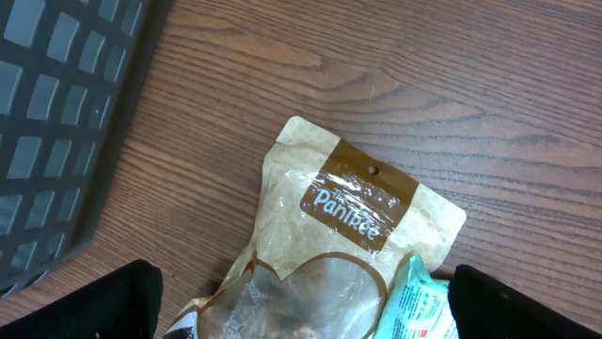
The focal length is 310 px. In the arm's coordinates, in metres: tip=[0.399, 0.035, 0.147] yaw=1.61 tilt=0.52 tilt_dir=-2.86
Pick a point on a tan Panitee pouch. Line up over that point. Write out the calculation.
Tan Panitee pouch: pixel (352, 217)
Where the gripper would land: (324, 224)
Error right in the picture ≈ 0.020 m
Error up in the picture ≈ 0.005 m
Picture right, in the arm's axes = (cos(yaw), sin(yaw)) = (cos(1.61), sin(1.61)) = (-0.039, 0.999)
Picture up, in the arm's axes = (-sin(yaw), cos(yaw)) = (-0.999, -0.039)
Move = error right × picture right + error up × picture up = 0.020 × (-0.039, 0.999) + 0.005 × (-0.999, -0.039) = (-0.006, 0.020) m
Target = tip + move = (0.399, 0.035) + (-0.006, 0.020) = (0.393, 0.055) m
Length of the move = √((-0.006)² + 0.020²) = 0.021 m
Lined up before moving (within 0.02 m)? 0.021 ≥ 0.02, so no
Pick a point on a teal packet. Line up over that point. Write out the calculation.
Teal packet: pixel (417, 316)
Where the gripper would land: (324, 224)
Error right in the picture ≈ 0.064 m
Error up in the picture ≈ -0.060 m
Picture right, in the arm's axes = (cos(yaw), sin(yaw)) = (cos(1.61), sin(1.61)) = (-0.039, 0.999)
Picture up, in the arm's axes = (-sin(yaw), cos(yaw)) = (-0.999, -0.039)
Move = error right × picture right + error up × picture up = 0.064 × (-0.039, 0.999) + (-0.060) × (-0.999, -0.039) = (0.057, 0.066) m
Target = tip + move = (0.399, 0.035) + (0.057, 0.066) = (0.456, 0.101) m
Length of the move = √(0.057² + 0.066²) = 0.087 m
Lined up before moving (within 0.02 m)? 0.087 ≥ 0.02, so no
